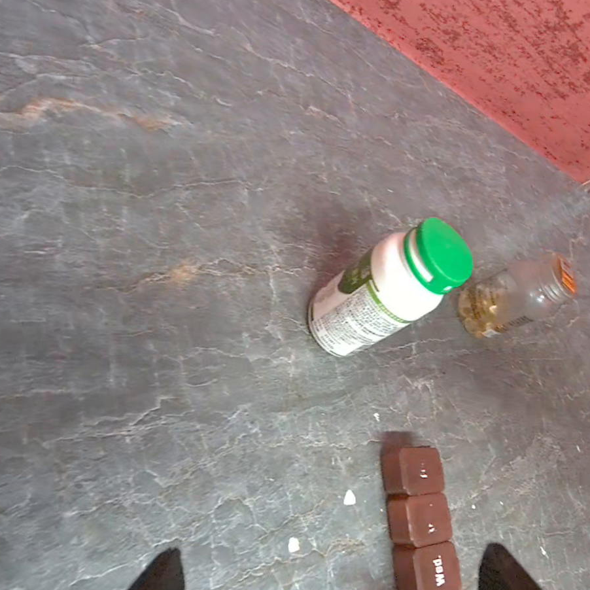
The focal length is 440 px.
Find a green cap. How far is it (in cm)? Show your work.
Position in the image: (438, 255)
Endpoints: (416, 226), (459, 285)
Size in the image = √((459 − 416)² + (285 − 226)²) = 73 px
Real size ≈ 3.8 cm
Distance from the camera = focal length × real size ÷ size in the image = 440 × 3.8 ÷ 73 = 22.9 cm
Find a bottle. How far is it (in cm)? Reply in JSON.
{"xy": [395, 285], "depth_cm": 25.3}
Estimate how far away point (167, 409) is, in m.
0.24
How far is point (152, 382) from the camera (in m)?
0.24
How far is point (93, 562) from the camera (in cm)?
19.5
